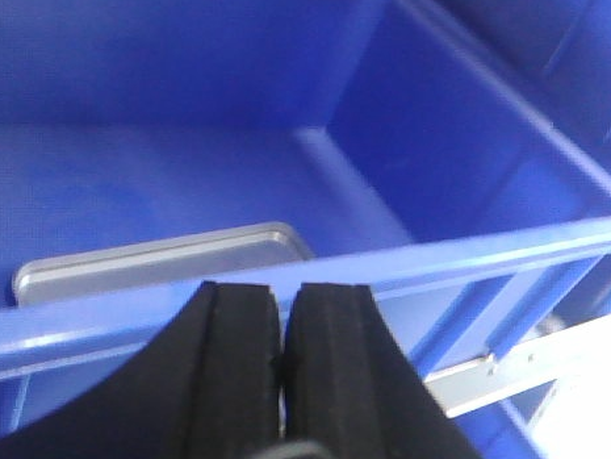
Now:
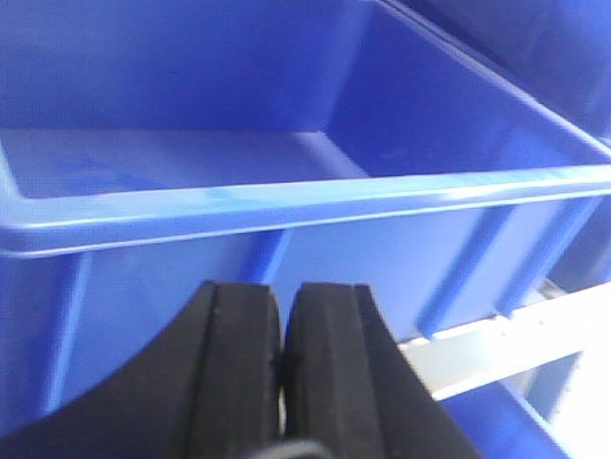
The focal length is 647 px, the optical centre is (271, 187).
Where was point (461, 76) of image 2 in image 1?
[477, 93]
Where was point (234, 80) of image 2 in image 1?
[232, 76]
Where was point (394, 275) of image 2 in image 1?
hidden
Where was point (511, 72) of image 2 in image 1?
[531, 83]
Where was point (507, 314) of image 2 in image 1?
[499, 353]
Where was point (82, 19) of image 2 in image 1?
[65, 11]
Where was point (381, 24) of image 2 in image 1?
[396, 22]
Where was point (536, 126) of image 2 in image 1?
[552, 160]
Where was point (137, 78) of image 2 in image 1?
[126, 73]
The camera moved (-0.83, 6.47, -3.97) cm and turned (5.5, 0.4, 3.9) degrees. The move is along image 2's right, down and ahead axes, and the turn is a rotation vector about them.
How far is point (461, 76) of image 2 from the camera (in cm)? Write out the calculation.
In image 1: (477, 93)
Lens distortion: small
With the camera's turn undone = (477, 93) rotated by (-5.5, -0.4, -3.9) degrees = (465, 142)
Shift in y = 142 - 76 = 66 px
Pixels from centre = 142 - 187 = -45 px
Depth = (focal length * move down - pixels from centre * move ahead) / shift = (647 * 6.47 - (-45) * (-3.97)) / 66 = (4186.09 - 178.65) / 66 = 4007.44 / 66 = 60.7 cm
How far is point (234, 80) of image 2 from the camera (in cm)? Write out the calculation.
In image 1: (232, 76)
Lens distortion: small
With the camera's turn undone = (232, 76) rotated by (-5.5, -0.4, -3.9) degrees = (223, 142)
Shift in y = 142 - 80 = 62 px
Pixels from centre = 142 - 187 = -45 px
Depth = (focal length * move down - pixels from centre * move ahead) / shift = (647 * 6.47 - (-45) * (-3.97)) / 62 = (4186.09 - 178.65) / 62 = 4007.44 / 62 = 64.6 cm
